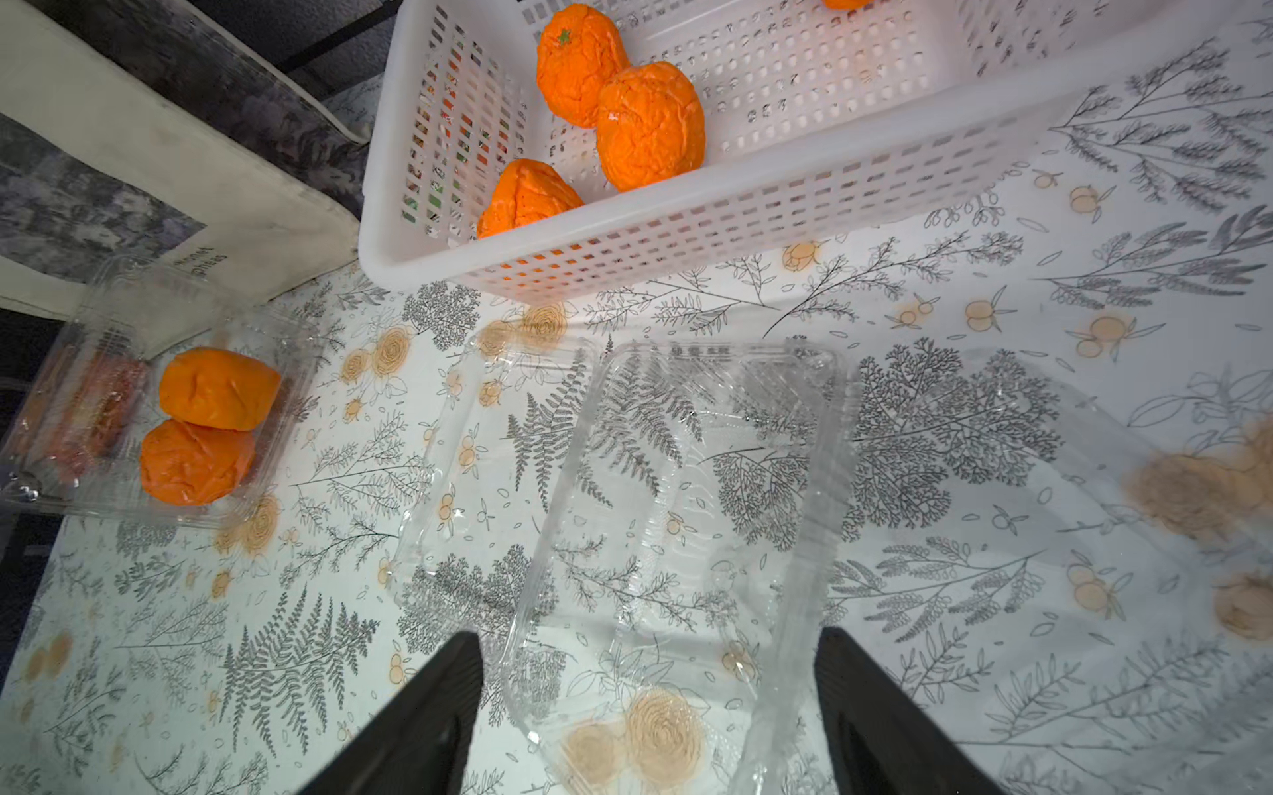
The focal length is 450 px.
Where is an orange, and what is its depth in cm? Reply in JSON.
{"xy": [652, 139], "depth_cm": 24.9}
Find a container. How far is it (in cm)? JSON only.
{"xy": [669, 605], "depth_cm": 23.4}
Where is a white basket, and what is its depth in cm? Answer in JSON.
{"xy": [802, 70], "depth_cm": 28.7}
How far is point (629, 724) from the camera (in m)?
0.226
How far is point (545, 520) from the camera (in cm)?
27.4
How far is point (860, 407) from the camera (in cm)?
22.6
